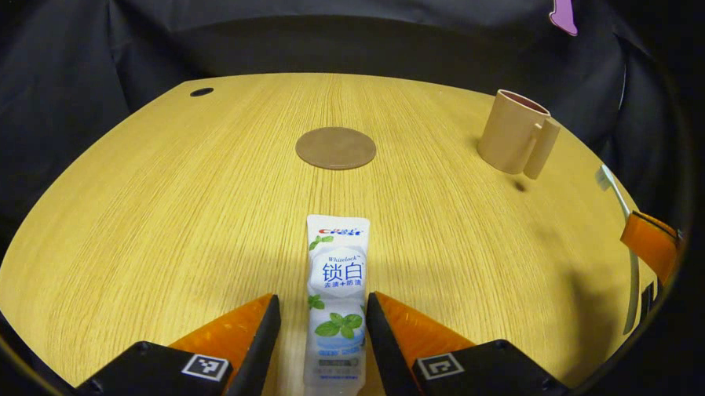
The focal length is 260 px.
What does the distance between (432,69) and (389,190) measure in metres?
0.474

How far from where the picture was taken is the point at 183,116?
1.019ft

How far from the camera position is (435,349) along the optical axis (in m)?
0.083

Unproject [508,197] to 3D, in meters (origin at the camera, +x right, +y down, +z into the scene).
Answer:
(0.168, -0.001, 0.233)

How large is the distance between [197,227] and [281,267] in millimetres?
79

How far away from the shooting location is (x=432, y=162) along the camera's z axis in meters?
0.262

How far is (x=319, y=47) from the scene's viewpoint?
45.5 cm

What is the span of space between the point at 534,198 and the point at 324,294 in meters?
0.258

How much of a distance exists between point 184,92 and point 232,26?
201mm

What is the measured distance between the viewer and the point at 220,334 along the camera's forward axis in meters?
0.086

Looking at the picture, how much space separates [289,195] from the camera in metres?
0.203

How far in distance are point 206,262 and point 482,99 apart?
0.636 m

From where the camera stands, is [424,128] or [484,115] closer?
[424,128]

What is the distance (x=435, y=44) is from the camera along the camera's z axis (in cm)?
45.4

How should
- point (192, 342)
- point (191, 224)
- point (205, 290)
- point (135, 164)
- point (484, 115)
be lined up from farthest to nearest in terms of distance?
1. point (484, 115)
2. point (135, 164)
3. point (191, 224)
4. point (205, 290)
5. point (192, 342)

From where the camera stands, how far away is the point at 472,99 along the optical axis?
1.599 ft

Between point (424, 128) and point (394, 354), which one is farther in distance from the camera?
point (424, 128)

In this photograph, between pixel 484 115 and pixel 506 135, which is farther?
pixel 484 115

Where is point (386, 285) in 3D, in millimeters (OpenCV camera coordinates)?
(23, 64, 153)

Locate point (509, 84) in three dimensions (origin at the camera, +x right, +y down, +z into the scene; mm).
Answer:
(439, -349, 524)

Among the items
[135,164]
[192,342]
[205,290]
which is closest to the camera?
[192,342]

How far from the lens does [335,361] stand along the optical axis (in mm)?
106

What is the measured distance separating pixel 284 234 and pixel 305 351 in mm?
93
